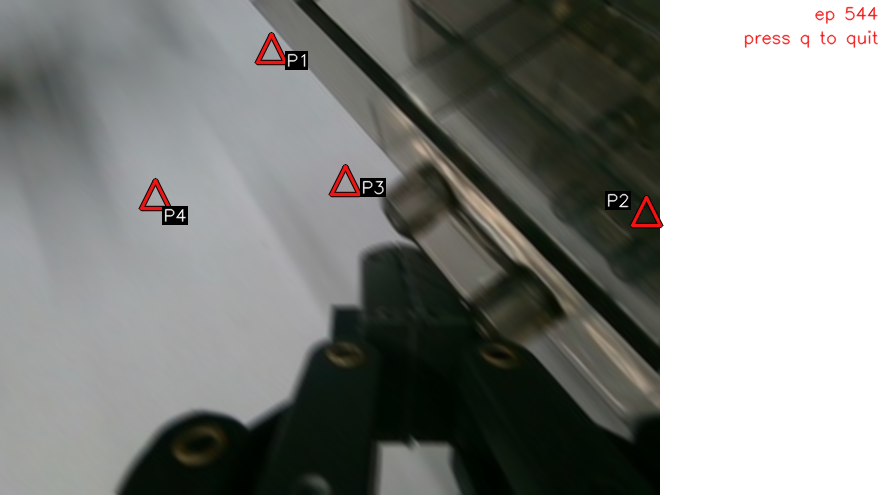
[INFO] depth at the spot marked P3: 0.192 m
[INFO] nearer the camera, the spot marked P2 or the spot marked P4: The spot marked P2
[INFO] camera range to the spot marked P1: 0.239 m
